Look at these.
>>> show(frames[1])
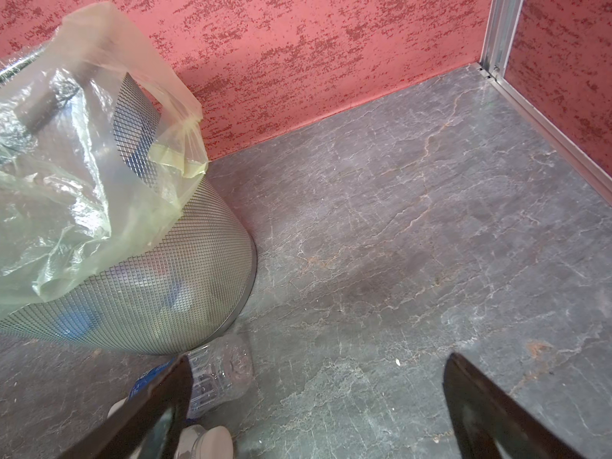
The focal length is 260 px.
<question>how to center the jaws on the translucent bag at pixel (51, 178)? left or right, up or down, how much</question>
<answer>Left by 14.3 centimetres / up by 4.4 centimetres.</answer>
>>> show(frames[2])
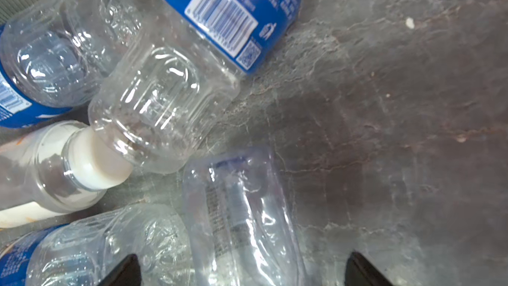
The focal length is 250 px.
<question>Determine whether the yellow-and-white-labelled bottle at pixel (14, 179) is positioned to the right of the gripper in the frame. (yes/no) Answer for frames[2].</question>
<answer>No.</answer>
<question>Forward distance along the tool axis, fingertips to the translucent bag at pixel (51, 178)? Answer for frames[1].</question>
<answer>7.7 centimetres.</answer>
